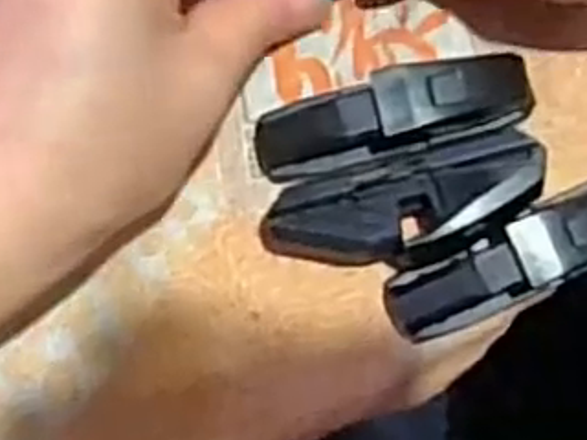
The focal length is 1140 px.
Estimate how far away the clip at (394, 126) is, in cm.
30.9
